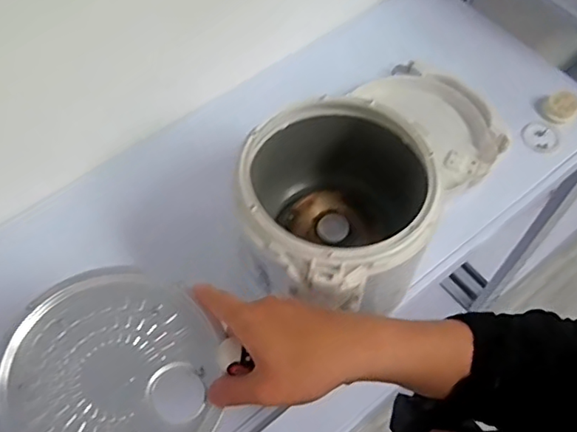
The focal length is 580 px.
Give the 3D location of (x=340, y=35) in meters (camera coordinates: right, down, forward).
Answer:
(0.099, -0.339, 1.110)

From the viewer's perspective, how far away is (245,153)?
1.833 feet

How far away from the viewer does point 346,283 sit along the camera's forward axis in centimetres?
50.4

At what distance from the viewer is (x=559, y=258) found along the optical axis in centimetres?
173.7

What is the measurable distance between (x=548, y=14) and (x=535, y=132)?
0.287 m

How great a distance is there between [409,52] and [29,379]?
87.4cm

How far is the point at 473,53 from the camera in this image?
1020 mm

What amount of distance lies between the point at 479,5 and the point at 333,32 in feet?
0.959

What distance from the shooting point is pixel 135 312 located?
49.5cm

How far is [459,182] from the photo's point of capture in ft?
2.587

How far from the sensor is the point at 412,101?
0.852 metres

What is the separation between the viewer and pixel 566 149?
1.001 m

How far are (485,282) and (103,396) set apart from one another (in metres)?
1.394

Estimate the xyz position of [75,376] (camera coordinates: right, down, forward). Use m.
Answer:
(-0.172, 0.131, 0.463)

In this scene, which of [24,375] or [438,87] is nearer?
[24,375]

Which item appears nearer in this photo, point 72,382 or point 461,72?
point 72,382

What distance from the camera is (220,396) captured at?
443mm

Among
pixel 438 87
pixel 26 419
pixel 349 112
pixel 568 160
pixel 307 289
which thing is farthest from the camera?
pixel 568 160

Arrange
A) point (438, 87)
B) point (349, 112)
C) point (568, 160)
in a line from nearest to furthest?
1. point (349, 112)
2. point (438, 87)
3. point (568, 160)

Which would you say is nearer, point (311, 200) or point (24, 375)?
point (24, 375)

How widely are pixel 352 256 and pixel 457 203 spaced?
749 mm

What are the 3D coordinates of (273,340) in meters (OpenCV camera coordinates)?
(-0.010, 0.089, 0.403)

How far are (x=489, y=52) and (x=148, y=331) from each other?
78.5 cm
